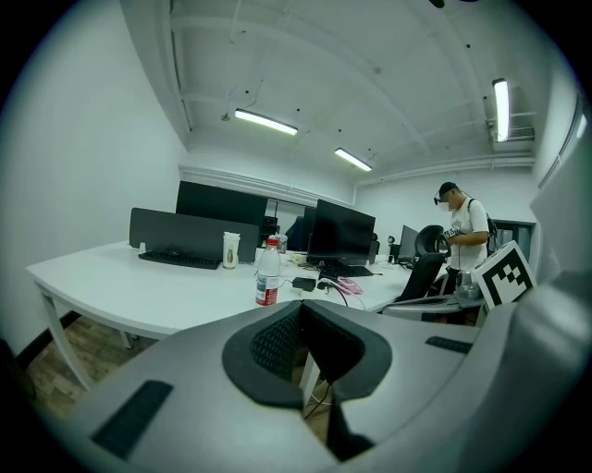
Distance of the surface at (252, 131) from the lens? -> The depth of the surface at (252, 131) is 287.6 cm.
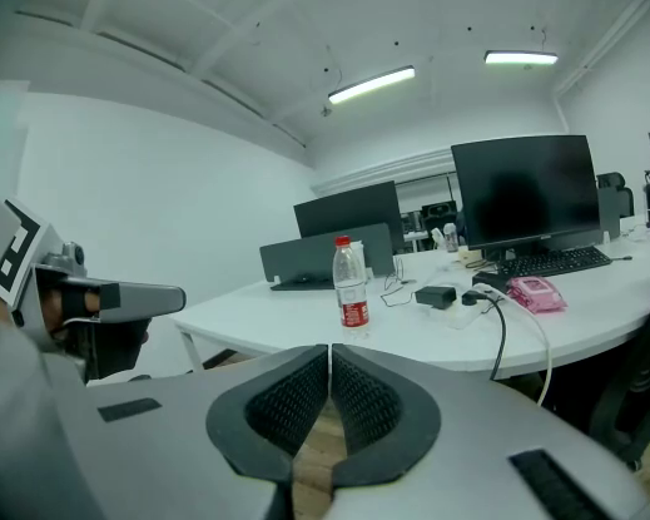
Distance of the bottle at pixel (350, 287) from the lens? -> The depth of the bottle at pixel (350, 287) is 37.7 cm.
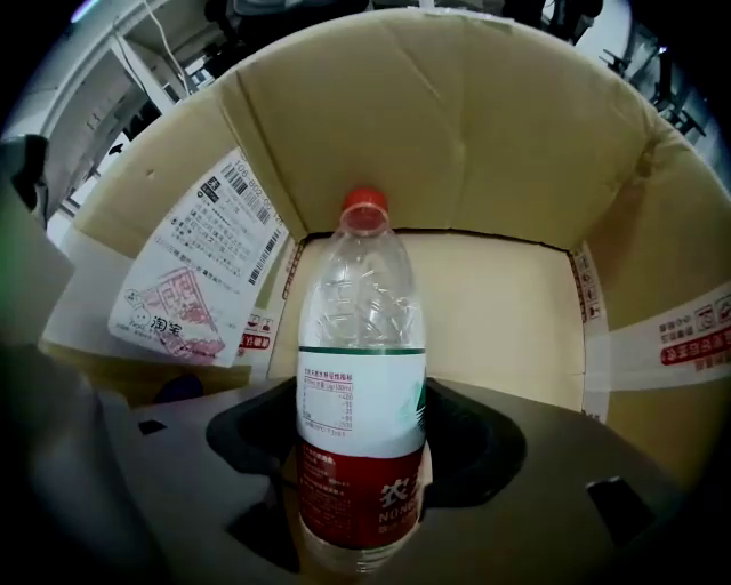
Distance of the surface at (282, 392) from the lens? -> The depth of the surface at (282, 392) is 6.3 cm.
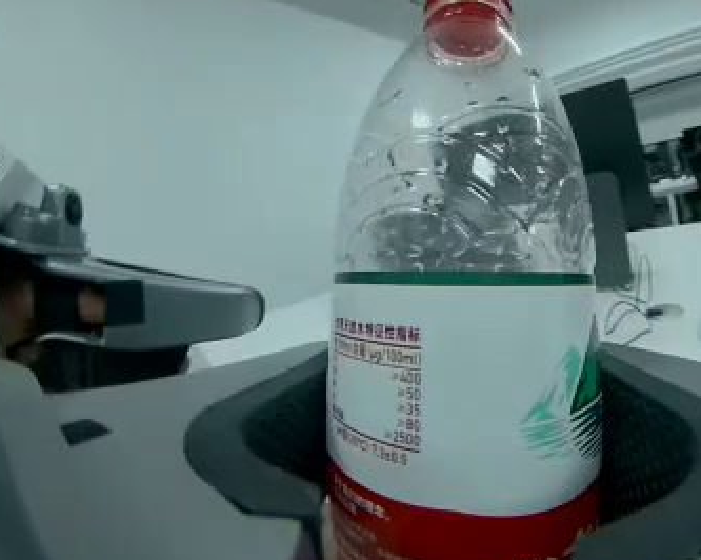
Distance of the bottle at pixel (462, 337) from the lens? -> The depth of the bottle at pixel (462, 337) is 6.1 cm.
